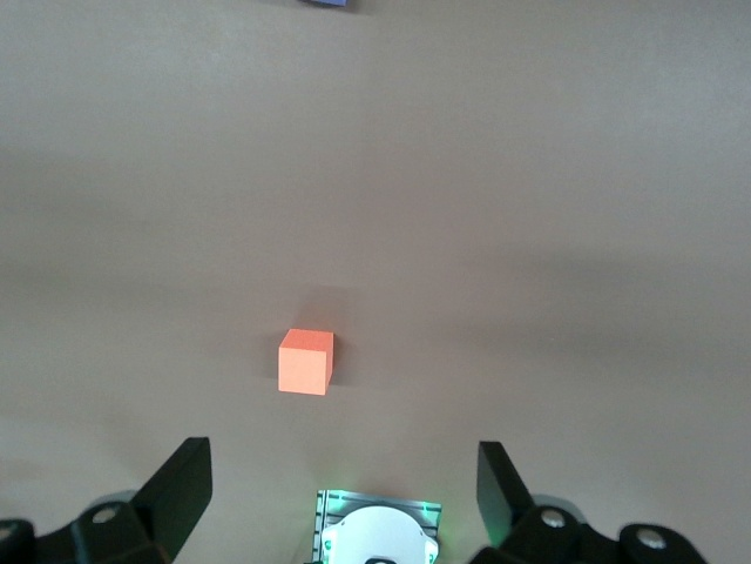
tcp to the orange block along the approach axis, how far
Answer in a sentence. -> It's 39.5 cm.
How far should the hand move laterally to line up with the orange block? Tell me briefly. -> Should be 7.4 cm to the left.
